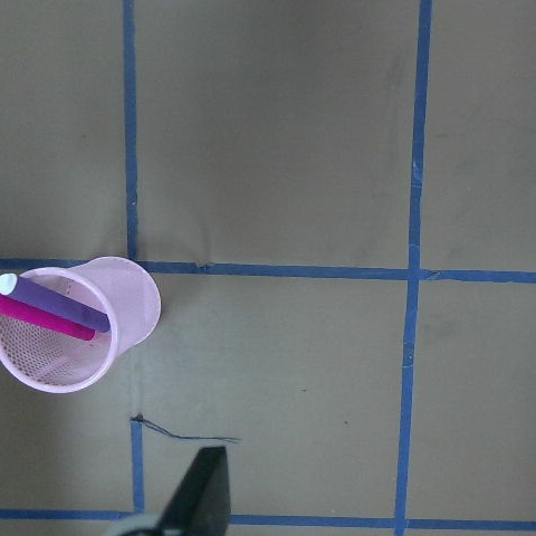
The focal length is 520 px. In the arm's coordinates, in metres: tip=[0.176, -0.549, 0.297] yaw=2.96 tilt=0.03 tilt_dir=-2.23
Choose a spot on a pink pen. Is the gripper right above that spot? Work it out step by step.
Pink pen: at (0, 304)
Where the gripper would land: (353, 305)
Error right in the image: about -0.236 m
Error up in the image: about 0.025 m
Image right, in the arm's axes = (cos(yaw), sin(yaw)) = (cos(2.96), sin(2.96)) = (-0.984, 0.181)
Image up, in the arm's axes = (-sin(yaw), cos(yaw)) = (-0.181, -0.984)
Move = error right * image right + error up * image up = -0.236 * (-0.984, 0.181) + 0.025 * (-0.181, -0.984) = (0.228, -0.067) m
Goal = tip + move = (0.176, -0.549) + (0.228, -0.067) = (0.404, -0.616) m
Length of the move = sqrt(0.228^2 + (-0.067)^2) = 0.238 m
Lined up (within 0.02 m)? 0.238 >= 0.02, so no
